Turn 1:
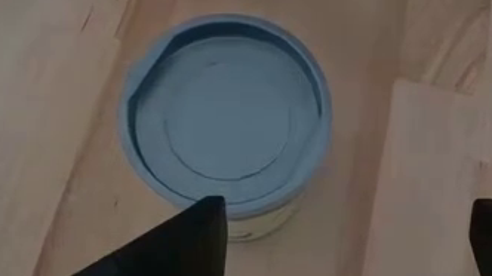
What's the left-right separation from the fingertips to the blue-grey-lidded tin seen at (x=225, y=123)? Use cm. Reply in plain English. For the blue-grey-lidded tin seen at (x=225, y=123): 3.9 cm to the left.
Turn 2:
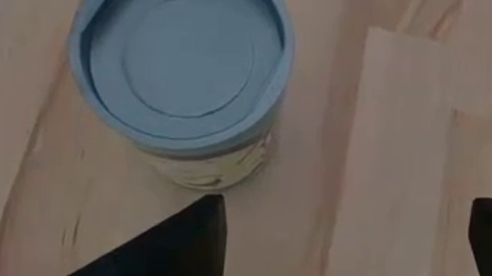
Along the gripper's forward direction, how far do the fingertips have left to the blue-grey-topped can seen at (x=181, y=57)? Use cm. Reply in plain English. About 5.3 cm, forward only.
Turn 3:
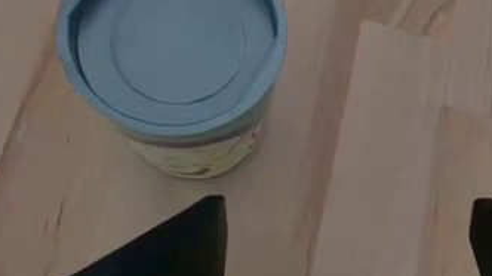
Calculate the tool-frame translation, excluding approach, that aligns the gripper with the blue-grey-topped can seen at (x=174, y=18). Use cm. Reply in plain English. 5.4 cm to the left and 4.0 cm up, then it's aligned.
